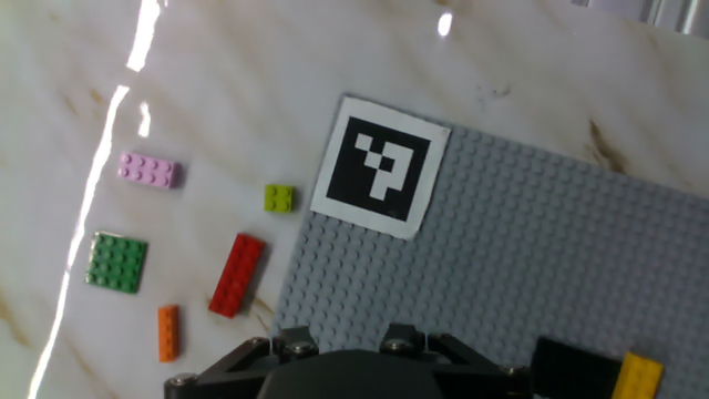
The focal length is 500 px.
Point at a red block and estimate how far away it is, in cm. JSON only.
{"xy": [237, 273], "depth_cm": 29.4}
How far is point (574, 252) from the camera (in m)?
0.291
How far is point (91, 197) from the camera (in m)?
0.307
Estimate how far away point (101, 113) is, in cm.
30.7
